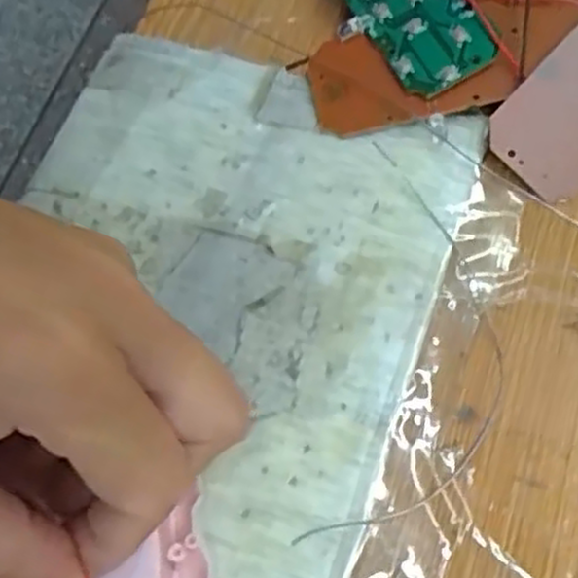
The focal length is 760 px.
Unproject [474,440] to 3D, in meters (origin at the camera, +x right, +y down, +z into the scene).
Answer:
(0.054, 0.044, 0.215)

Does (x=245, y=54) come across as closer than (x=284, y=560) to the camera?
No

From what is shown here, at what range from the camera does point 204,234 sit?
249 mm

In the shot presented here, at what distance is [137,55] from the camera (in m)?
0.282

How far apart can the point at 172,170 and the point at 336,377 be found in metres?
0.092

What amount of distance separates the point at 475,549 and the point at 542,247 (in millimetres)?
95

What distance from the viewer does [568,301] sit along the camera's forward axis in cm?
22.7

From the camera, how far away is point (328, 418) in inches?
8.62

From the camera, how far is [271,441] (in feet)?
0.718

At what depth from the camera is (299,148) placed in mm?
257

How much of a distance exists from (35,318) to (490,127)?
0.524 feet

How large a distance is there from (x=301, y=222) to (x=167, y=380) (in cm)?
8.7

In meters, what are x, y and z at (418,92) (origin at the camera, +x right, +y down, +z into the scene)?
(0.044, -0.066, 0.255)

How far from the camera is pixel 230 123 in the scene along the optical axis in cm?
26.5

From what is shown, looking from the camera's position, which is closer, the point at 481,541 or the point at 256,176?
the point at 481,541

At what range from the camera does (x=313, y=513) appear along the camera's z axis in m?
0.208

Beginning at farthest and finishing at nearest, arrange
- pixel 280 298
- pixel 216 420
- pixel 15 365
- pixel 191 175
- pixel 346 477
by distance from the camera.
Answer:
1. pixel 191 175
2. pixel 280 298
3. pixel 346 477
4. pixel 216 420
5. pixel 15 365

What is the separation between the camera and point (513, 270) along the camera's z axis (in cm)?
23.4

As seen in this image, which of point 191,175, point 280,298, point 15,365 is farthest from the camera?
point 191,175

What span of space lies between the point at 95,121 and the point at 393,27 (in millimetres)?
108

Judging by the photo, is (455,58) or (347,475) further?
(455,58)

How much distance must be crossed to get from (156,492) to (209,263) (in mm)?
94

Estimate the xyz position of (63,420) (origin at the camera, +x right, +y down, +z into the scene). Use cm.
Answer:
(-4.3, 2.5, 15.3)
